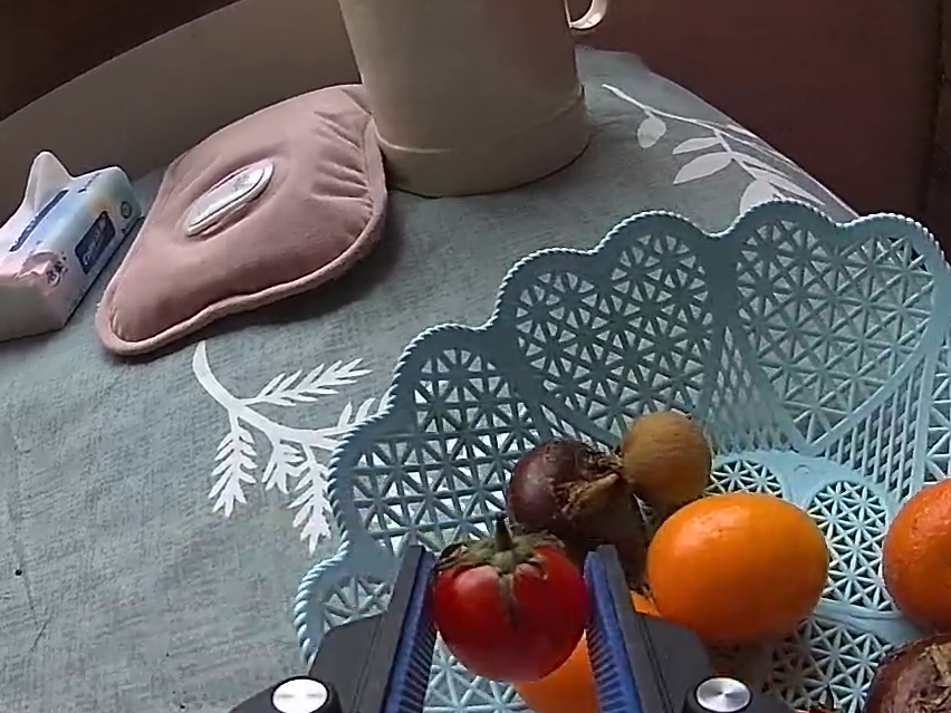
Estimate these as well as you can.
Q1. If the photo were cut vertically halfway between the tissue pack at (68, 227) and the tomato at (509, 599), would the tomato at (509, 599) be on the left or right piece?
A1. right

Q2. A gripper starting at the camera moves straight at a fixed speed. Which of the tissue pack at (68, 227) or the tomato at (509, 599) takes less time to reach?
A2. the tomato

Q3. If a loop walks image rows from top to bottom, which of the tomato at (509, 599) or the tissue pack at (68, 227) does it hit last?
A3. the tomato

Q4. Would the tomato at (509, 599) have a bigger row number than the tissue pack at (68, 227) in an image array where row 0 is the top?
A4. yes

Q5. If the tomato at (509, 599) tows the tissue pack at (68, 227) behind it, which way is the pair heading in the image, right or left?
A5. right

